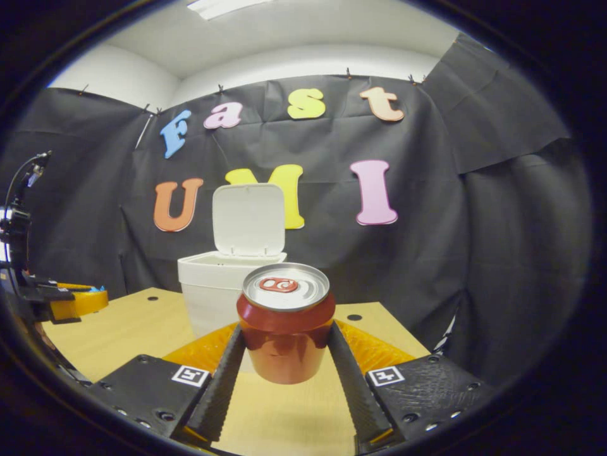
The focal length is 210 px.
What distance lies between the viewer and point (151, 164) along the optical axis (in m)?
0.90

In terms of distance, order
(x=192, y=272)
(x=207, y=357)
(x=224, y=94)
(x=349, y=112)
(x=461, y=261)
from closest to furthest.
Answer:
(x=207, y=357)
(x=192, y=272)
(x=461, y=261)
(x=349, y=112)
(x=224, y=94)

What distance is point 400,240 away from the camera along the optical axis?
0.76 metres

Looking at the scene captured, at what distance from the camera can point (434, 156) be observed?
2.334 feet

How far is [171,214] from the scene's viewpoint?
0.87m

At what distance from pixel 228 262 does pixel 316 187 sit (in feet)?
1.69

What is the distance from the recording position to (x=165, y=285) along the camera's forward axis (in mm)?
850

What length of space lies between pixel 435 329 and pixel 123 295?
1.76 metres

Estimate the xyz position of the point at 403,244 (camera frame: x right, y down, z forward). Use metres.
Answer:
(0.408, 0.071, 0.756)

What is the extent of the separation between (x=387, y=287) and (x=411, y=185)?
0.49 metres

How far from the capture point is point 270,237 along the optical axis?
51.1 cm

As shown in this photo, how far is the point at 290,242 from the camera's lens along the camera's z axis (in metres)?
0.82

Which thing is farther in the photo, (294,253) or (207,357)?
(294,253)

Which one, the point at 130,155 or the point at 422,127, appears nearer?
the point at 422,127

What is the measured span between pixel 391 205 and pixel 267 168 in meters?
0.56

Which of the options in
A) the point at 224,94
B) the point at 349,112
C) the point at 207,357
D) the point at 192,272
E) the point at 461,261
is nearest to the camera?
the point at 207,357

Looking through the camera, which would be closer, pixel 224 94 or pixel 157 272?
pixel 157 272

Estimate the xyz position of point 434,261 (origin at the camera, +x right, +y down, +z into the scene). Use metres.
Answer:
(0.557, 0.155, 0.717)

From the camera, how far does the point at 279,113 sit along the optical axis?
88.3 centimetres

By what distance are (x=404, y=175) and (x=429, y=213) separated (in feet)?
0.68

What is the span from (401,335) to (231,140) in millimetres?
1178

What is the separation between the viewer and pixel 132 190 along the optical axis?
87.0 centimetres

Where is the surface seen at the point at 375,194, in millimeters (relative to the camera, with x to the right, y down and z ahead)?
(288, -151, 767)
